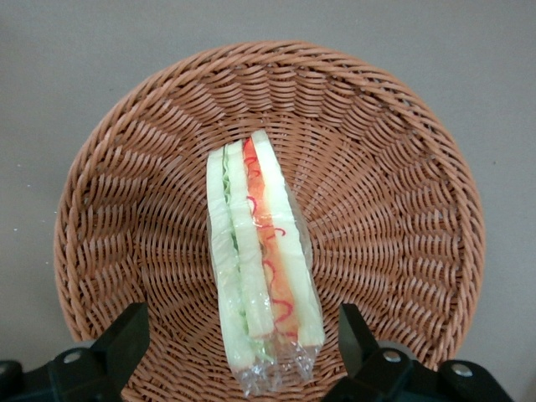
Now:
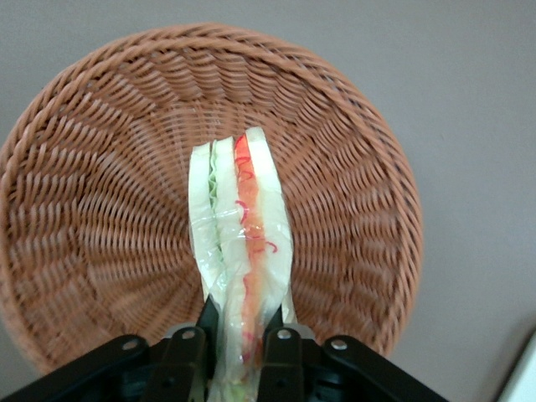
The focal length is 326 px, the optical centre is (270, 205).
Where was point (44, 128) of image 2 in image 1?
[124, 131]
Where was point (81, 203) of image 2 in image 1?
[141, 205]
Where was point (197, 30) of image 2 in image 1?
[285, 47]
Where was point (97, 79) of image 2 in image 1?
[181, 87]
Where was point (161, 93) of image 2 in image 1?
[233, 103]
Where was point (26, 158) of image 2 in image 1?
[103, 160]
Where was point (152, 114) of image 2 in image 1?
[219, 122]
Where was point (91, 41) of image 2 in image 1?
[163, 47]
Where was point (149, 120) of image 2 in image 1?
[217, 128]
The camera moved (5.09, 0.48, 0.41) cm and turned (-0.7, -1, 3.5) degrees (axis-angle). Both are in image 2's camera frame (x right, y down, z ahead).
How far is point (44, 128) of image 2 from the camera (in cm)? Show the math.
Same point in image 1: (124, 131)
Lens distortion: small
With the camera's turn undone = (124, 131) rotated by (0.7, 1, -3.5) degrees = (126, 136)
Parallax in x = 126 - 44 = 82 px
Pixels from centre = 126 - 270 = -144 px
Depth = (focal length * move right - pixels from centre * move ahead) / parallax = (326 * 5.09 - (-144) * 0.41) / 82 = (1659.34 - (-59.04)) / 82 = 1718.38 / 82 = 21.0 cm
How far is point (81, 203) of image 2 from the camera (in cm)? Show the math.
Same point in image 1: (141, 205)
Lens distortion: small
With the camera's turn undone = (141, 205) rotated by (0.7, 1, -3.5) degrees = (148, 209)
Parallax in x = 148 - 81 = 67 px
Pixels from centre = 148 - 270 = -122 px
Depth = (focal length * move right - pixels from centre * move ahead) / parallax = (326 * 5.09 - (-122) * 0.41) / 67 = (1659.34 - (-50.02)) / 67 = 1709.36 / 67 = 25.5 cm
